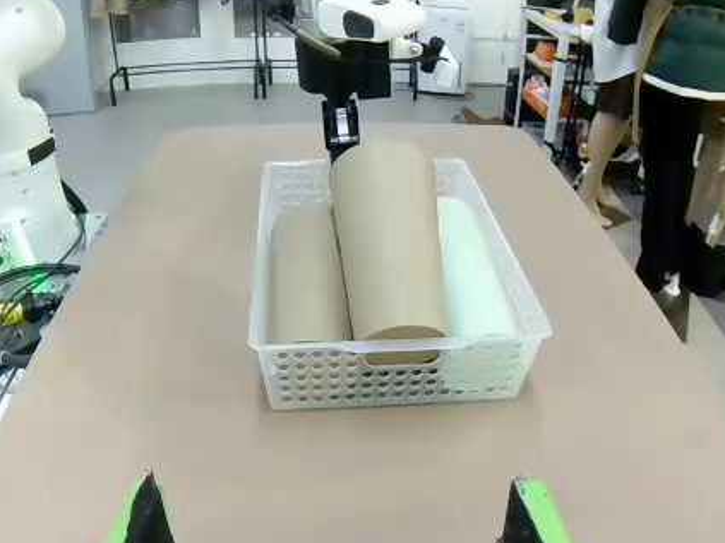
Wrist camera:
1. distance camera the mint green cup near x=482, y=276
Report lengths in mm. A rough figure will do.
481 mm
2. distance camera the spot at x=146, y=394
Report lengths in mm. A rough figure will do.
462 mm
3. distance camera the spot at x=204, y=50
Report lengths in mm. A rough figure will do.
3937 mm
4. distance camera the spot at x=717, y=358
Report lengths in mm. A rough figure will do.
1832 mm
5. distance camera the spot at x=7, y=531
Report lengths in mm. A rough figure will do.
343 mm
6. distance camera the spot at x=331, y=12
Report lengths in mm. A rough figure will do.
499 mm
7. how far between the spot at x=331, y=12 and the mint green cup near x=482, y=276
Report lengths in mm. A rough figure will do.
253 mm
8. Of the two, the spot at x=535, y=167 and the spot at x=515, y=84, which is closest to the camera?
The spot at x=535, y=167
